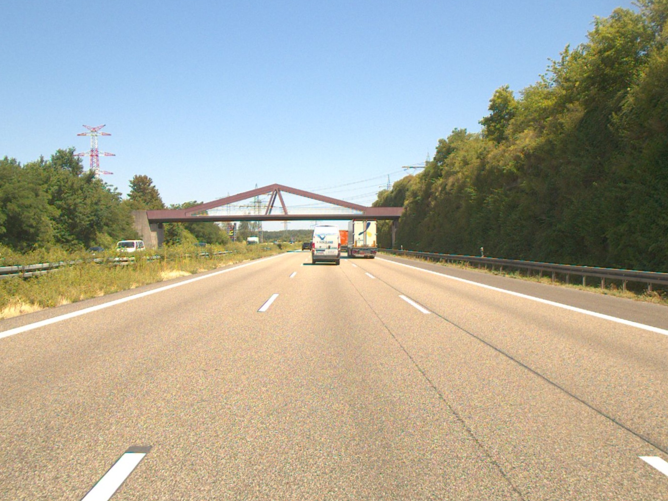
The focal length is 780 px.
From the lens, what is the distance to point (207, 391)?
26.4 feet

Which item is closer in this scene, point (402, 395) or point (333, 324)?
point (402, 395)

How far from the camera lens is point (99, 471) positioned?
5.21 m

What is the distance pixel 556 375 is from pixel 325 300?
11.8m

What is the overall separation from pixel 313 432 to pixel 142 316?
10389 millimetres

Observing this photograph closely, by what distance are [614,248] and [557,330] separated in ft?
64.8

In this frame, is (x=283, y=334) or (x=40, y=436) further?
(x=283, y=334)

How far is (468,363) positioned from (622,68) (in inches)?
1223

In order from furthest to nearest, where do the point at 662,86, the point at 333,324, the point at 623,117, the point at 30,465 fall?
1. the point at 623,117
2. the point at 662,86
3. the point at 333,324
4. the point at 30,465

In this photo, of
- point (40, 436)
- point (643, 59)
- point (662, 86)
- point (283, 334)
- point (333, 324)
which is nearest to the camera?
point (40, 436)

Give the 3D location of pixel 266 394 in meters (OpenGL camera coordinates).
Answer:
(-0.68, -1.38, -7.82)

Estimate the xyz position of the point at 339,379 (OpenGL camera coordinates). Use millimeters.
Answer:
(61, -1378, -8722)

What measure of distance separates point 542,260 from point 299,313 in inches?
1048

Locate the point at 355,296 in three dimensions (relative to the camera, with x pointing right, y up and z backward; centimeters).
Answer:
(61, -127, -2226)

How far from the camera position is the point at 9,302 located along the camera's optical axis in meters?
16.7

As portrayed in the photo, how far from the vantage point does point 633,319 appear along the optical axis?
15.9 meters

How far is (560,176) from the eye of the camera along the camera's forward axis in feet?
139

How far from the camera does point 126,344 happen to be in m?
11.5

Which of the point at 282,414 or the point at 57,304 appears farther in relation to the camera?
the point at 57,304

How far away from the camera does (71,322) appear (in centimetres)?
1444

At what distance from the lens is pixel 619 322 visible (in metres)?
15.5

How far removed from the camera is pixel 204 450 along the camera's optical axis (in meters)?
5.84

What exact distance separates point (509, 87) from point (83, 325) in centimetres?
5589
